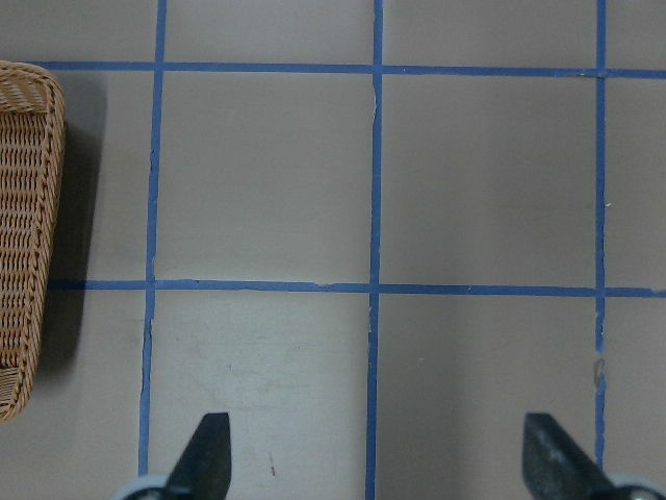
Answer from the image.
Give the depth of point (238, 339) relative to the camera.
0.514m
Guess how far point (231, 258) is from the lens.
0.518m
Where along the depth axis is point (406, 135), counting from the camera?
0.523m
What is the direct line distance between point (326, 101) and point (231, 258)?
0.199m
